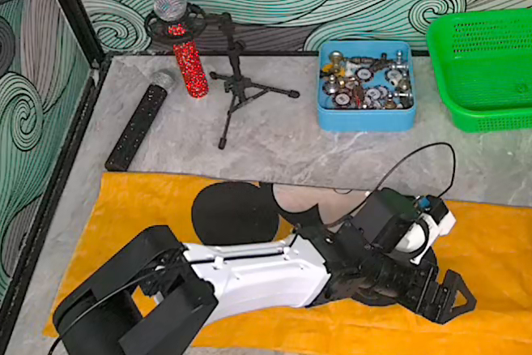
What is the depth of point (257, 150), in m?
1.085
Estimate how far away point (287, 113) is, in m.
1.147
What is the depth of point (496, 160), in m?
1.077
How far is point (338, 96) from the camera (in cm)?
115.3
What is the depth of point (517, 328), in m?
0.857
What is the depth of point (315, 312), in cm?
87.6
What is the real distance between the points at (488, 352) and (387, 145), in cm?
39.3
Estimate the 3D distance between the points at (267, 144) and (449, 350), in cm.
47.7
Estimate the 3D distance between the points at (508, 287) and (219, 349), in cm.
44.5
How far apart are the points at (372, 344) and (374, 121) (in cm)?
41.7
